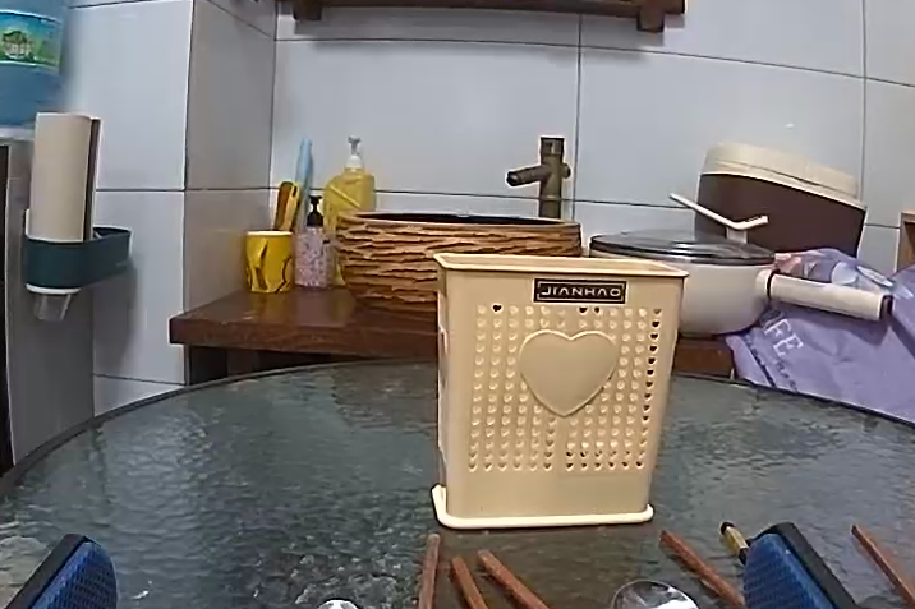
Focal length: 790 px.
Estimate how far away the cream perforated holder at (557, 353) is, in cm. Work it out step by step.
Actual size ~ 13.5 cm
Opposite edges: (438, 391), (667, 391)
Size in pixels = 667 - 438 = 229 px
Depth = focal length * actual size / size in pixels = 790 * 13.5 / 229 = 46.6 cm
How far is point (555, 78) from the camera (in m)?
1.443
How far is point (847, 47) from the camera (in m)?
1.366
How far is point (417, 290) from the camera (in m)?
1.103
